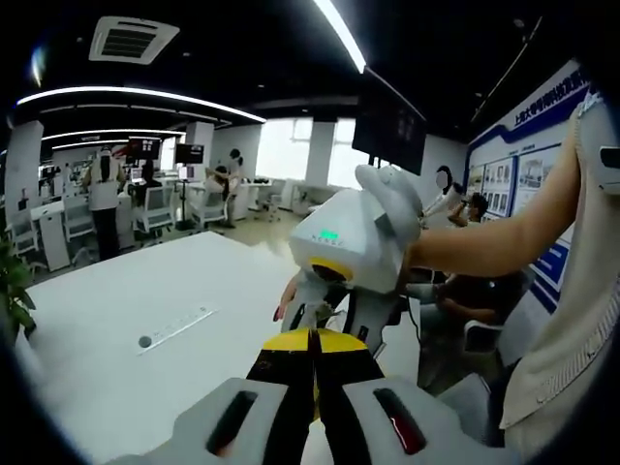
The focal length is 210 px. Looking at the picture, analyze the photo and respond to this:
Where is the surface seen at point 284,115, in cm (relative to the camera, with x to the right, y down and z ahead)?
(-83.5, -329.8, 507.4)

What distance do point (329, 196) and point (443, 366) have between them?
4368mm

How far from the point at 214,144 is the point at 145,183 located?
500.8 centimetres

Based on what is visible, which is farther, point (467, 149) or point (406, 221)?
point (467, 149)

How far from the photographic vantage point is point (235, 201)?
12.944ft

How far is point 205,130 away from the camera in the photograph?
18.018 ft

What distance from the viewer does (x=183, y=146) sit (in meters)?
2.755

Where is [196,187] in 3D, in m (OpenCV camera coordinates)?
(-2.093, -0.807, 3.157)

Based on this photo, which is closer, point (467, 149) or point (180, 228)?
point (180, 228)

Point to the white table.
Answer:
(116,321)

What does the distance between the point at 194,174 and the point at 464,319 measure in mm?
4150

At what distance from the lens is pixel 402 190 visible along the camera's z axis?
11.1 cm

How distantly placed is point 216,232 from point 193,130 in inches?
170.08

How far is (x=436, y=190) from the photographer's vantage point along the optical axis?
12.783ft

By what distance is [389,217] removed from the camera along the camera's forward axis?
0.109 metres

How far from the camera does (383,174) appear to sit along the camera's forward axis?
0.378ft

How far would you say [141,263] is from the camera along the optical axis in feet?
2.092
